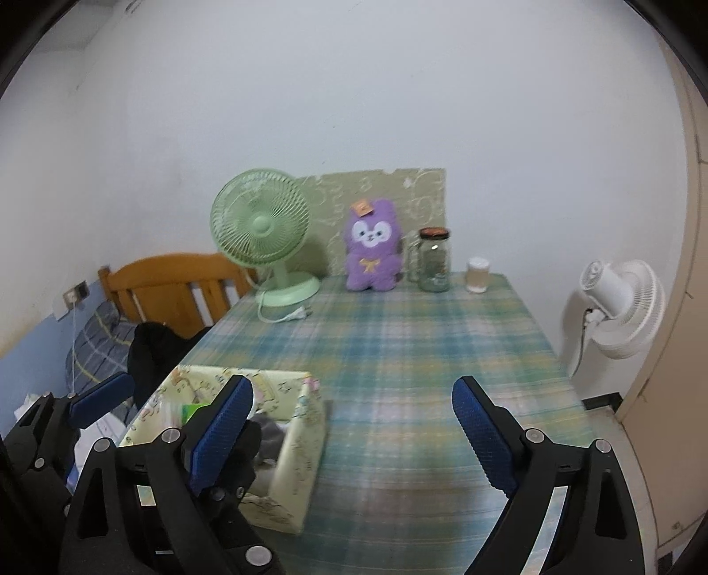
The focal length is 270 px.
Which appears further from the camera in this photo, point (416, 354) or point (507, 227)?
point (507, 227)

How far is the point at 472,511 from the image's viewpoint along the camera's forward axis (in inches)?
7.77

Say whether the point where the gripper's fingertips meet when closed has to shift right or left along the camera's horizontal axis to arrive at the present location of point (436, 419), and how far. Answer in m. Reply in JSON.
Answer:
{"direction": "right", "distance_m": 0.107}

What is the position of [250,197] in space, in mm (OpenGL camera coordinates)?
(-205, 215, -492)

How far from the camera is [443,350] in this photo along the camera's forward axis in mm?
437

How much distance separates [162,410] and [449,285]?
0.61 m

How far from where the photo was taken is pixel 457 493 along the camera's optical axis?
0.22 metres

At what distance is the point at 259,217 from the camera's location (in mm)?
499

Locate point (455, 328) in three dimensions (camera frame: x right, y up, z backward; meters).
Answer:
(0.193, -0.046, -0.485)

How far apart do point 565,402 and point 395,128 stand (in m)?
0.66

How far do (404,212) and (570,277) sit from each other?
560 millimetres

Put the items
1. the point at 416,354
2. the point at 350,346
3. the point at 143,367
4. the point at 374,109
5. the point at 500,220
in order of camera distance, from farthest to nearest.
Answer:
1. the point at 143,367
2. the point at 500,220
3. the point at 374,109
4. the point at 350,346
5. the point at 416,354

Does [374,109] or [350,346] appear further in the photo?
[374,109]

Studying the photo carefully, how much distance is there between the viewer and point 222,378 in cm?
29.7

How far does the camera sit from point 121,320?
3.096 ft

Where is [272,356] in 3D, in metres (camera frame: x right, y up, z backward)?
(-0.143, -0.094, -0.473)

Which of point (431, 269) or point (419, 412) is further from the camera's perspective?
point (431, 269)

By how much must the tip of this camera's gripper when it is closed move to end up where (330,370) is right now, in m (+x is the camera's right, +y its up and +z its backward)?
(-0.036, -0.069, -0.297)

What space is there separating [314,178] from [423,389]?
1.857 ft

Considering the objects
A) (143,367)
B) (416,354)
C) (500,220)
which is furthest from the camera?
(143,367)

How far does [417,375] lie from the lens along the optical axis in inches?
15.47

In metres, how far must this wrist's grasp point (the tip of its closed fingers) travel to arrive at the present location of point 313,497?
0.21

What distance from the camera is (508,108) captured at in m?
0.47

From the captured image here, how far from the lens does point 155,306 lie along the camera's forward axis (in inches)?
36.84

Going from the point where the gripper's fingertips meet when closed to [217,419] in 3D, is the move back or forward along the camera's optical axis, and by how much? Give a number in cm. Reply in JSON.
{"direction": "back", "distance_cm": 5.1}

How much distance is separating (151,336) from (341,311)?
0.70 metres

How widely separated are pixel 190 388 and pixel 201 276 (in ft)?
2.03
